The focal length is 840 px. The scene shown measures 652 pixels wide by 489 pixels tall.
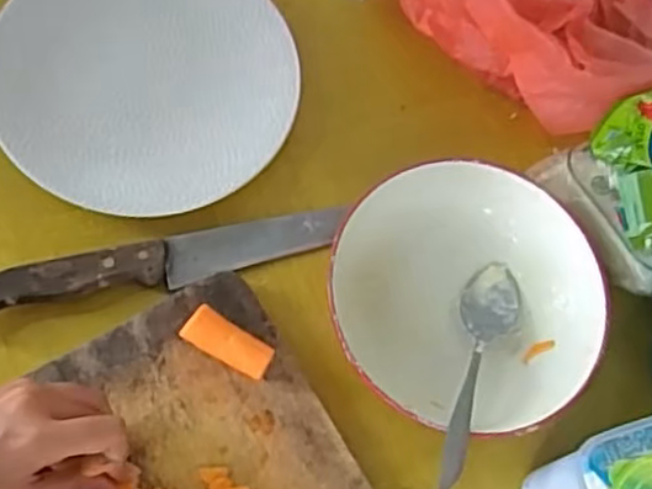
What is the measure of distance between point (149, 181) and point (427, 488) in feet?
0.850

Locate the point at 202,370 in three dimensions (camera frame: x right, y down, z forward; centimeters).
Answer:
(-7.4, 7.6, 50.7)

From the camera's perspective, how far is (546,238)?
1.815ft

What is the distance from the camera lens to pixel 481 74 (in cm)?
61.4

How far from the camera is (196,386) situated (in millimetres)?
504

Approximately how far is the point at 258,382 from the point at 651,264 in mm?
262

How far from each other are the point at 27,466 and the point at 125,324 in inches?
4.59

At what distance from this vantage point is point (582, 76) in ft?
1.800

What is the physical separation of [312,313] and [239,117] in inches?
5.37

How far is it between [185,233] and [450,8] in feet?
0.783

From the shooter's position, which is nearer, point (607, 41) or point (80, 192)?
point (80, 192)

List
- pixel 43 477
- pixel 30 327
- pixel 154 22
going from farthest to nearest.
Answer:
pixel 154 22, pixel 30 327, pixel 43 477

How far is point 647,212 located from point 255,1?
0.974ft

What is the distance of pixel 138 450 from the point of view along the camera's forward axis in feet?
1.603

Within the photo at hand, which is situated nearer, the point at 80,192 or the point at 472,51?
the point at 80,192

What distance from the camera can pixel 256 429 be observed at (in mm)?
502

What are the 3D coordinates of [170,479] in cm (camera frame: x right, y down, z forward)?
(-9.0, 13.6, 48.6)

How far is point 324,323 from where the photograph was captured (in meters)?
0.548

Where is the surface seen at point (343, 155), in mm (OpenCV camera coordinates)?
(12, -63, 596)

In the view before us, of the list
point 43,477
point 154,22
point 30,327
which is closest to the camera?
point 43,477

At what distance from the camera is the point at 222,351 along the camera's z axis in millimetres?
498

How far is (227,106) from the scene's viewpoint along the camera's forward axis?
550 millimetres
